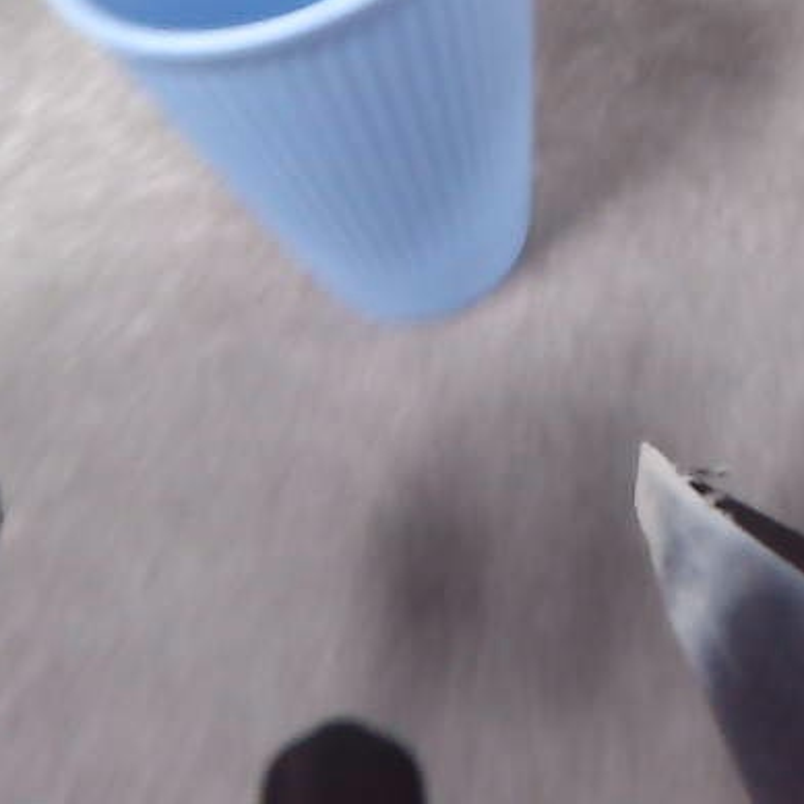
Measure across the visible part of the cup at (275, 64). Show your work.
True size ≈ 7.4 cm
Edges: (120, 64), (531, 66)
Apparent size = sqrt((531 - 120)^2 + (66 - 64)^2) = 411 px
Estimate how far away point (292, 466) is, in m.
0.216
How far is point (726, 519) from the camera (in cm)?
11.3
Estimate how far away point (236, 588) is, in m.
0.206
